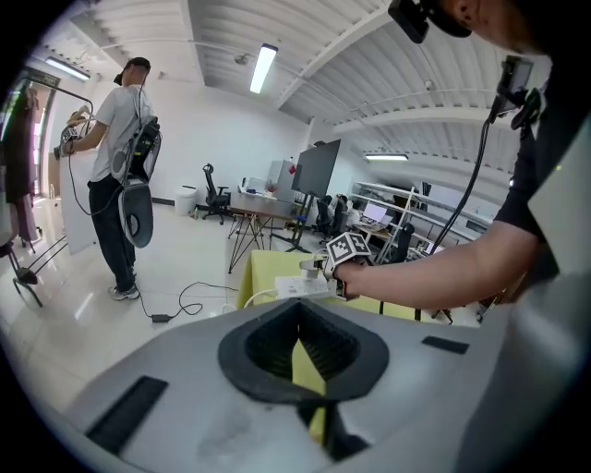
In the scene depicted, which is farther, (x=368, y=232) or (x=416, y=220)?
(x=416, y=220)

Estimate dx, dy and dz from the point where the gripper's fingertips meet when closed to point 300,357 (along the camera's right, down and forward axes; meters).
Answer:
(0.000, 0.196, 0.116)

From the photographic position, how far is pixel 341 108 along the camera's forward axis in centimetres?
222.2

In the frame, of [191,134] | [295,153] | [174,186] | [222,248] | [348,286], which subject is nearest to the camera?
[348,286]

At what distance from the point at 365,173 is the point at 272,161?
10.157ft

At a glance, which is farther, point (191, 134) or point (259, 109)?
point (259, 109)

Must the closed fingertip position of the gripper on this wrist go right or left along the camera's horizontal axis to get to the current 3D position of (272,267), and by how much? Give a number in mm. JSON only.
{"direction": "left", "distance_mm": 97}

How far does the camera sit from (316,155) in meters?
1.781

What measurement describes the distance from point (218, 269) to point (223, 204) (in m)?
1.565

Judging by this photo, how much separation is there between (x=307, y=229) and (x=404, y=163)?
339.5 centimetres

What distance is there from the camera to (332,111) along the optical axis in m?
2.410

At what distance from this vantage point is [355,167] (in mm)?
3992

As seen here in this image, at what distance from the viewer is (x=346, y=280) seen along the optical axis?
297 millimetres

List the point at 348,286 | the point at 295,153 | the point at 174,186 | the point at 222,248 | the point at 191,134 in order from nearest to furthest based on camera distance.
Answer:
the point at 348,286
the point at 222,248
the point at 191,134
the point at 174,186
the point at 295,153

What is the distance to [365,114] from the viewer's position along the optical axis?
209.5 centimetres

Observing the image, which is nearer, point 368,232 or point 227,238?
point 227,238

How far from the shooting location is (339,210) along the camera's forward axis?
2769 mm

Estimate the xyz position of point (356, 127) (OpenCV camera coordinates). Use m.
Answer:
(1.303, -2.307, 2.439)

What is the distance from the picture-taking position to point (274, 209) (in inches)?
60.97

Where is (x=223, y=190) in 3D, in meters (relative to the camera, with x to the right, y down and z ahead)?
(-1.615, -0.964, 2.842)

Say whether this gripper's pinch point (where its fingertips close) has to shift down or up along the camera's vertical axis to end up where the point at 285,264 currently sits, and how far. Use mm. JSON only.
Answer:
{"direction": "down", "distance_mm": 72}

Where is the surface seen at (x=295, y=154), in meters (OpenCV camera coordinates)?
(-0.033, -1.938, 3.147)

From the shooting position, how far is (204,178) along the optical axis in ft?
8.419

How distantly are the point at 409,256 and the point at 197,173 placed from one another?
462.6 centimetres

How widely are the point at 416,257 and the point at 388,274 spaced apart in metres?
2.910

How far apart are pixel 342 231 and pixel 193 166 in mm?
3394

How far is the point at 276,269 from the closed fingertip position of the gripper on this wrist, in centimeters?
41.7
